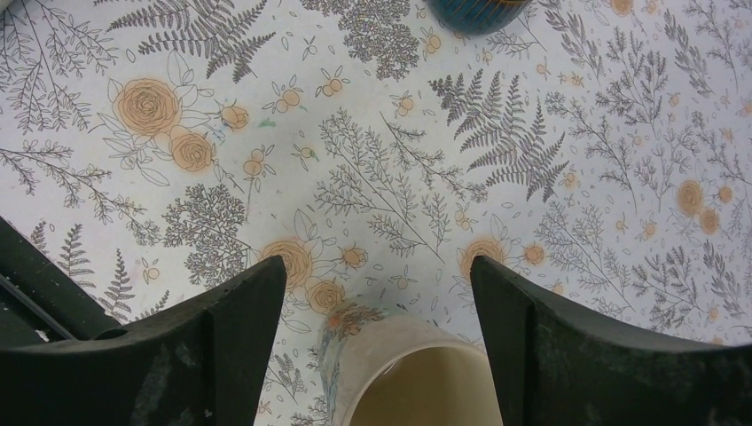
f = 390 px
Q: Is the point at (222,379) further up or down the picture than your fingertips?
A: In the picture, the point at (222,379) appears further down.
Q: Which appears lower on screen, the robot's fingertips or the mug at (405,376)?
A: The mug at (405,376) is lower in the photo.
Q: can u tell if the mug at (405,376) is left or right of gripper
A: My answer: right.
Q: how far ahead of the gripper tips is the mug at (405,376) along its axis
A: 0.016m forward.
